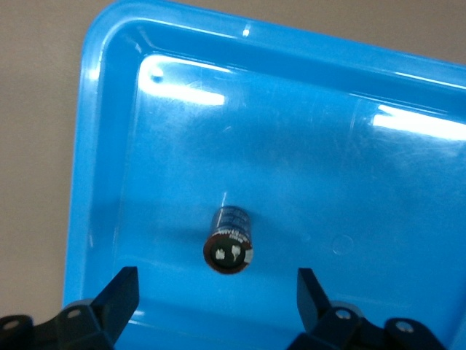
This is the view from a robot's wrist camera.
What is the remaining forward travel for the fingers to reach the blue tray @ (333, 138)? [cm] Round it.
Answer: About 4 cm along the axis.
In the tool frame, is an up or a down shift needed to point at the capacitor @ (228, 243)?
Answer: For pointing at the capacitor @ (228, 243), the required vertical shift in gripper coordinates is up.
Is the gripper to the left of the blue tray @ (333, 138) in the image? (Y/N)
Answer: Y
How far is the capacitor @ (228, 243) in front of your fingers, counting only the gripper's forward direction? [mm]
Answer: About 7 mm along the axis.
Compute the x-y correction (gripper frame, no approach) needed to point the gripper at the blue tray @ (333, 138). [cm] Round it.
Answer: Go 8 cm to the right and 9 cm up.
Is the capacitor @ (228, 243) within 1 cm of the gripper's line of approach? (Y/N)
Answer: N
